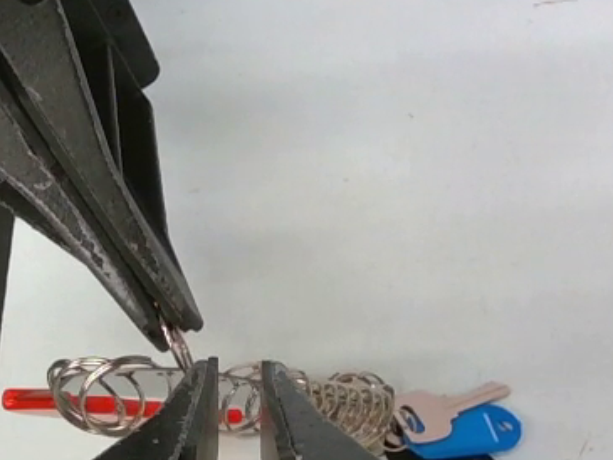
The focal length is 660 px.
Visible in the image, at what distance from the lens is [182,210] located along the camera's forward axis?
13.38 inches

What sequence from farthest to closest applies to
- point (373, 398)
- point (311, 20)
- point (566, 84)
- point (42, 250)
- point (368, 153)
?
point (311, 20)
point (566, 84)
point (368, 153)
point (42, 250)
point (373, 398)

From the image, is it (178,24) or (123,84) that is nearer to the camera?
(123,84)

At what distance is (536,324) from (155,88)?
0.801 ft

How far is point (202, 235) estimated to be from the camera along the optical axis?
0.332 m

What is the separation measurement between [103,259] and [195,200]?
205mm

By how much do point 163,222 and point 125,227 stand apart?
29 mm

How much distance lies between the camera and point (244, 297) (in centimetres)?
31.3

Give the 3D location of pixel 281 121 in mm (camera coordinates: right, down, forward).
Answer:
(-15, -59, 372)

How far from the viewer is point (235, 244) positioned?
32.9 cm

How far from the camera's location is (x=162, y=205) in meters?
0.175

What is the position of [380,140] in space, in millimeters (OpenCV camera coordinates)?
(39, -47, 364)

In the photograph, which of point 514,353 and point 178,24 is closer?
point 514,353

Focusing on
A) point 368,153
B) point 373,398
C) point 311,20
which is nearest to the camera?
point 373,398

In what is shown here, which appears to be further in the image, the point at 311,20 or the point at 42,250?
the point at 311,20

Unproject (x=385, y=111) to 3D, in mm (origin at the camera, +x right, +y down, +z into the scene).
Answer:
(42, -64, 375)

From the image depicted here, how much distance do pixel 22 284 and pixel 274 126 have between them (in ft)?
0.520

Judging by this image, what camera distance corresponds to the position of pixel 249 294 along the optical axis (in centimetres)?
31.4

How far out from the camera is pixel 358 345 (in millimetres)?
299

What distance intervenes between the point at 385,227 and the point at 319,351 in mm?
75

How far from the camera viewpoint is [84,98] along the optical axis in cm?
13.8

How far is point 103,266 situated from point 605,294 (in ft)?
0.827

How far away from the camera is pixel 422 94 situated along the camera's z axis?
38.2 centimetres
